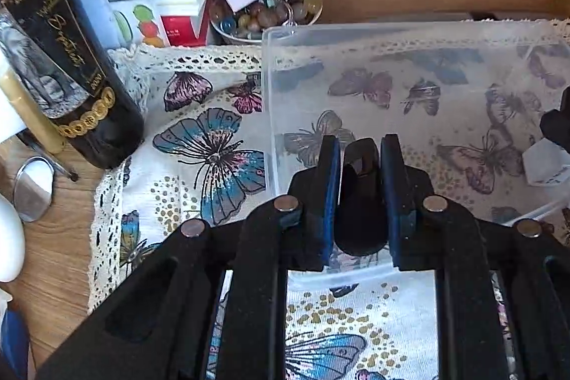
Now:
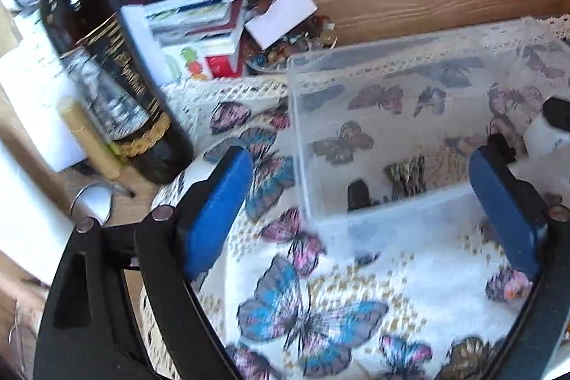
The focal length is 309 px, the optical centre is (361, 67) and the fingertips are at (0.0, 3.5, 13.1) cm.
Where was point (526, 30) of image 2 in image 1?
[529, 29]
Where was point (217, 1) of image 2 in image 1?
out of view
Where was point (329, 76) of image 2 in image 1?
[309, 53]
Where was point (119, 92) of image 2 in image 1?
[51, 66]
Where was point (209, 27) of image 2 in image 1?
out of view
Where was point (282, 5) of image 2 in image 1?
out of view
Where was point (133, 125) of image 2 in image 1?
[70, 105]
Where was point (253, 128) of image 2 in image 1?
[213, 110]
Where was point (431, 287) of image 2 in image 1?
[413, 322]
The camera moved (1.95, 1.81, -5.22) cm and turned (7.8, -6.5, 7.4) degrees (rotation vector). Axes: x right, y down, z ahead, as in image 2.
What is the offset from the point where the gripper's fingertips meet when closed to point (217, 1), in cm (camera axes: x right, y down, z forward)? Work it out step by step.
Same point in image 1: out of view, so can't triangulate
Estimated depth ~ 24.9 cm
Right of the camera ~ -12.8 cm
Down from the camera ~ -5.8 cm
From the fingertips = (right, down, depth) - fingertips = (-12.8, -5.8, 24.9) - (0.0, 3.5, 13.1) = (-12.8, -9.3, 11.8) cm
Would the fingertips close on that exact spot? no
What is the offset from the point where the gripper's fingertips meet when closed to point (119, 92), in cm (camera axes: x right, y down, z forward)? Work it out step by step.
Same point in image 1: (51, 66)
Lens distortion: too large to triangulate
Estimated depth ~ 18.0 cm
Right of the camera ~ -18.4 cm
Down from the camera ~ 1.9 cm
From the fingertips = (right, down, depth) - fingertips = (-18.4, 1.9, 18.0) - (0.0, 3.5, 13.1) = (-18.4, -1.6, 4.9) cm
Would the fingertips close on that exact spot? no
